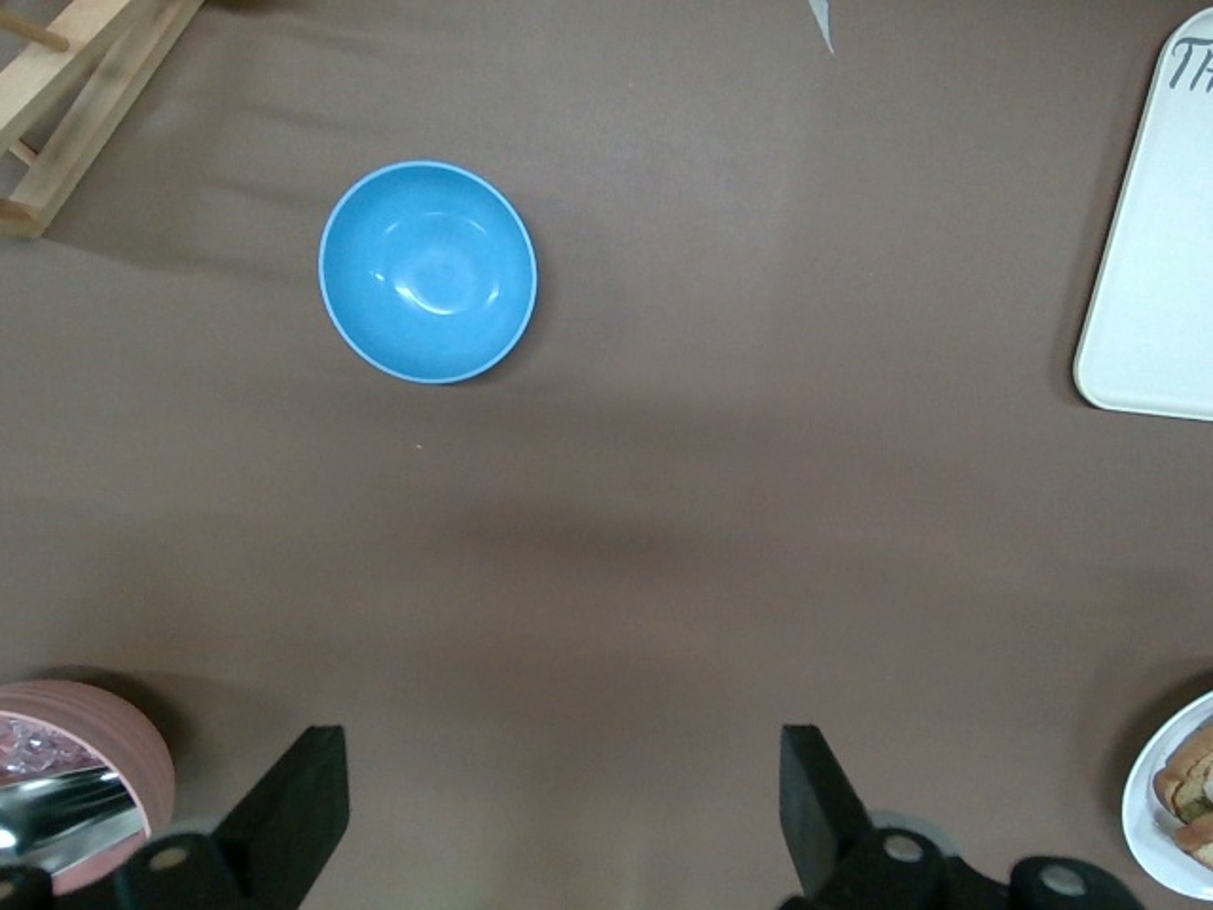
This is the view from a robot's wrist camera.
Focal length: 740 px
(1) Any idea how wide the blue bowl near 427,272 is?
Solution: 13.4 centimeters
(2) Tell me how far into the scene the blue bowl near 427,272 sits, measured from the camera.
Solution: 49.1 centimeters
